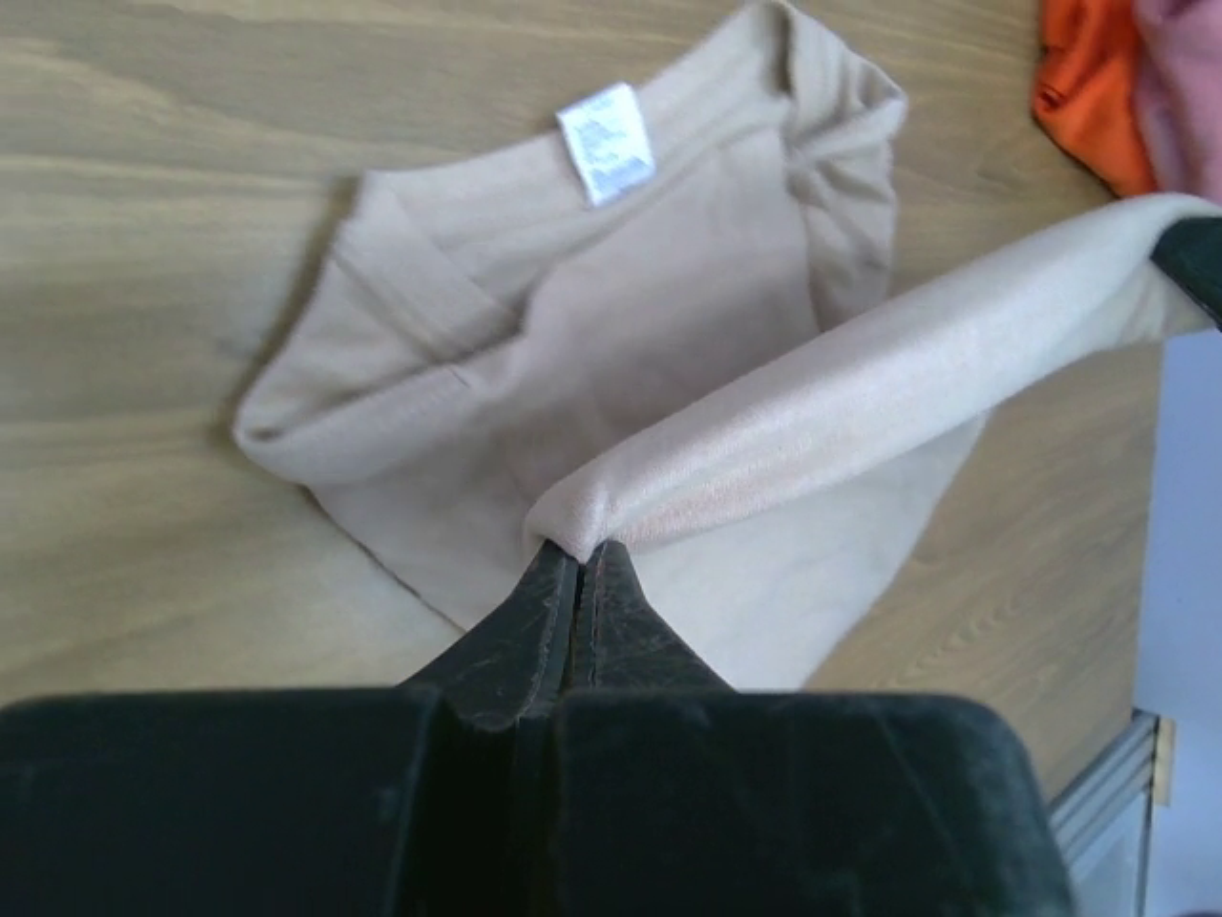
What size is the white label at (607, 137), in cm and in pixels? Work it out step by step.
Physical size ≈ 3.0 cm
Endpoints: (592, 98), (628, 188)
Size in the image = √((628 - 592)² + (188 - 98)²) = 97 px
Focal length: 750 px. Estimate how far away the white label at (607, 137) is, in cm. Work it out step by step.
Depth = focal length × physical size / size in the image = 750 × 3.0 / 97 = 23.2 cm
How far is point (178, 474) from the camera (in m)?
0.187
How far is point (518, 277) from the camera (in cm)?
23.7
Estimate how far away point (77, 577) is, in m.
0.177
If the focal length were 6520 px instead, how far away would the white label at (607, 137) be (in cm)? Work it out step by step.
Depth = focal length × physical size / size in the image = 6520 × 3.0 / 97 = 201.6 cm
